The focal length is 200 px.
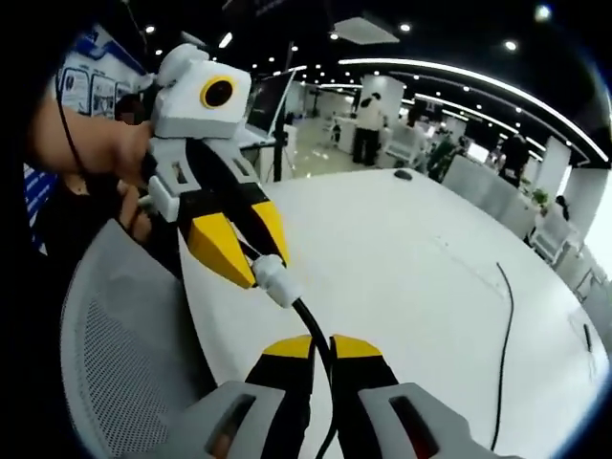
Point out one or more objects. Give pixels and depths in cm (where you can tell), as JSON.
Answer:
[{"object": "gland", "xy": [272, 278], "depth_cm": 10.7}, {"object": "thin black cable", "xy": [306, 316]}]

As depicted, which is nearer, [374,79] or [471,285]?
[471,285]

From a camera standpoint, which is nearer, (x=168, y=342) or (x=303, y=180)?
(x=168, y=342)

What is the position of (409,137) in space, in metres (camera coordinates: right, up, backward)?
(1.349, 1.438, -2.400)

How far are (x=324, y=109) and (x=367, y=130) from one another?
247.1 centimetres

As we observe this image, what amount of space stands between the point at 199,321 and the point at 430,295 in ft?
1.33

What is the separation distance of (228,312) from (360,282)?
0.23 metres

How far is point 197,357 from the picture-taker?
212 millimetres

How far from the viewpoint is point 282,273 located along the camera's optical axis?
10.9cm

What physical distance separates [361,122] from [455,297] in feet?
11.38

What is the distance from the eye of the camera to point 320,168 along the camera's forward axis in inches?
124.39

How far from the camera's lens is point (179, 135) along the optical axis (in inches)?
4.30

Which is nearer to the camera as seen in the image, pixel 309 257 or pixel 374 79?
pixel 309 257

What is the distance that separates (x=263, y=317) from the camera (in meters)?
0.27

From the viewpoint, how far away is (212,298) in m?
0.28

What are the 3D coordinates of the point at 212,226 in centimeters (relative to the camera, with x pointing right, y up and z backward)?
(-5.7, 0.7, -10.3)

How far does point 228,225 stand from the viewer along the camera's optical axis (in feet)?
0.36

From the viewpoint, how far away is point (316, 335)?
10.4cm
